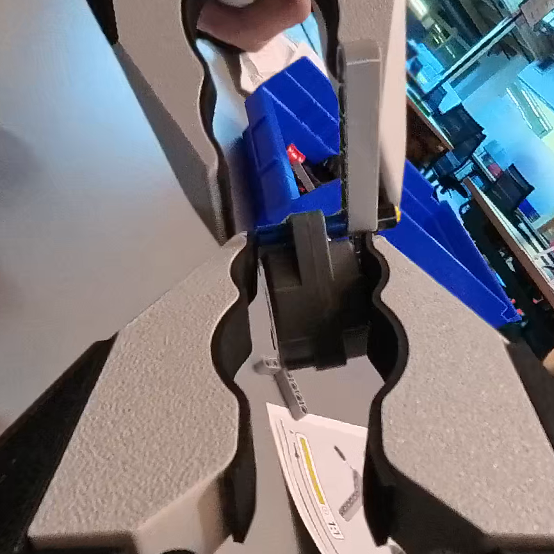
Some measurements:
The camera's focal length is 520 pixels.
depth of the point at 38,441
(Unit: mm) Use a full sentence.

The range from the camera to the point at 38,441 is 76 mm.

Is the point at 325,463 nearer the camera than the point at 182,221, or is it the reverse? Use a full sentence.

Checking the point at 325,463 against the point at 182,221, the one with less depth is the point at 325,463.

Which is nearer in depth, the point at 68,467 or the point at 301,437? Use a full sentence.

Weighing the point at 68,467 against the point at 301,437 for camera distance, the nearer is the point at 68,467.

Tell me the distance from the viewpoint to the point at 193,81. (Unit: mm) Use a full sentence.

Along the camera's viewing axis, the point at 193,81 is 144 mm out.

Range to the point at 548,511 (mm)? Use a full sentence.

The camera sees the point at 548,511 at a depth of 63 mm.

